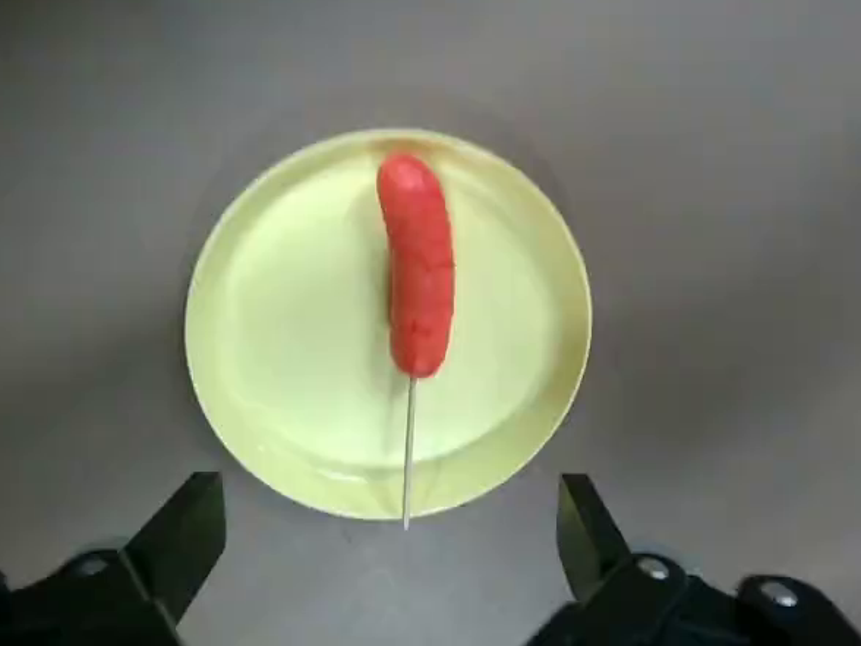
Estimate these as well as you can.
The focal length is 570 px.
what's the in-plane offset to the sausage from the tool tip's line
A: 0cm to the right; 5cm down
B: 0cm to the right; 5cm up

B: 0cm to the right; 5cm up

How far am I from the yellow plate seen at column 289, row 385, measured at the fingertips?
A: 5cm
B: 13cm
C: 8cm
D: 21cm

B: 13cm

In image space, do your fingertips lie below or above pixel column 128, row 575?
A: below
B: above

B: above

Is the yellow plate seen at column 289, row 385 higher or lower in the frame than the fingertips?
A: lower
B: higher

B: higher

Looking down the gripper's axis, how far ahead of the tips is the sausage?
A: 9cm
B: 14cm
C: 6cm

A: 9cm

